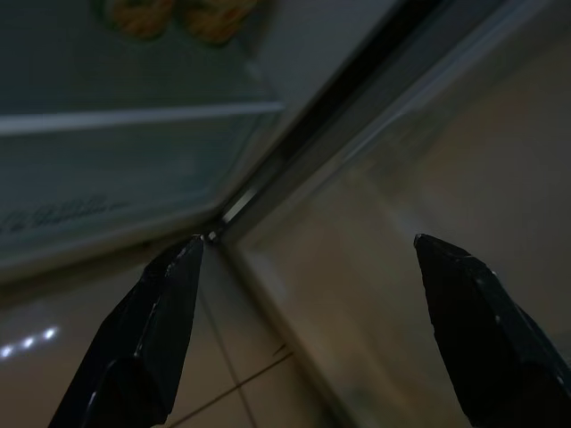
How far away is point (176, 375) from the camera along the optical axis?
8.1cm

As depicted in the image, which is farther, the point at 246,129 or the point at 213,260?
the point at 213,260

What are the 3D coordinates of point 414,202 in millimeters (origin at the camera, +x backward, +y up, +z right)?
(-369, 8, 130)

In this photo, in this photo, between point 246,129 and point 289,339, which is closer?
point 246,129

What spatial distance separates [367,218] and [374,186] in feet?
0.126

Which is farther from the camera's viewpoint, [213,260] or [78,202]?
[213,260]

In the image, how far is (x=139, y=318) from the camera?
7.1cm

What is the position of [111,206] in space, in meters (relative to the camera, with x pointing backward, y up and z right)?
(-0.431, 0.005, -0.210)

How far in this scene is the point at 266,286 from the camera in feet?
1.846

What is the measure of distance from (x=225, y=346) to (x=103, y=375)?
0.537 m

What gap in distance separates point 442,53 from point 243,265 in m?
0.415

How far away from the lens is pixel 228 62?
0.403 meters

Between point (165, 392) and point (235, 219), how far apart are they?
502 mm

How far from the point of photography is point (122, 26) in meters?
0.312

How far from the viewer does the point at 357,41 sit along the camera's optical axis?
13.81 inches

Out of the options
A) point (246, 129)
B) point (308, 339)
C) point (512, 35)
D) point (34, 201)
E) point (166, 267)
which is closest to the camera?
point (166, 267)

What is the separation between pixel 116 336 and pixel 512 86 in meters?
0.336

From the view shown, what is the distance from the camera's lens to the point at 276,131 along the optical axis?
0.452 meters

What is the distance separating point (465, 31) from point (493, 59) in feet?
0.100

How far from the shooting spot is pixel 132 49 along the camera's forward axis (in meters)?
0.324

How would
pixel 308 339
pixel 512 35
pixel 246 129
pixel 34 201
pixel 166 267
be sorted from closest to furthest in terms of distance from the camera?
pixel 166 267 → pixel 512 35 → pixel 34 201 → pixel 246 129 → pixel 308 339

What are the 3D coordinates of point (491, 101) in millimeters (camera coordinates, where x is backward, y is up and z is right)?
(-304, 93, 173)

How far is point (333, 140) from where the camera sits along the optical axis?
0.387 m
